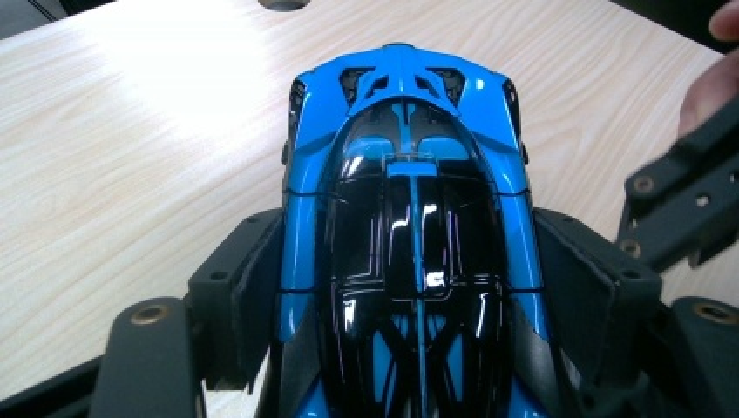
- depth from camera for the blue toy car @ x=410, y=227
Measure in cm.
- Depth: 8.0 cm.
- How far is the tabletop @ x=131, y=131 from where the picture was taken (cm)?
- Approximately 25.4 cm.
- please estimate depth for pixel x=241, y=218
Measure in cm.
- 22.5 cm or so.
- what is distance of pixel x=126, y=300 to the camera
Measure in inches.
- About 7.7 in.
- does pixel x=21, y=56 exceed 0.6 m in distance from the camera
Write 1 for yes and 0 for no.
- 0
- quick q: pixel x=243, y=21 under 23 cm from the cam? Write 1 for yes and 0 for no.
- 0
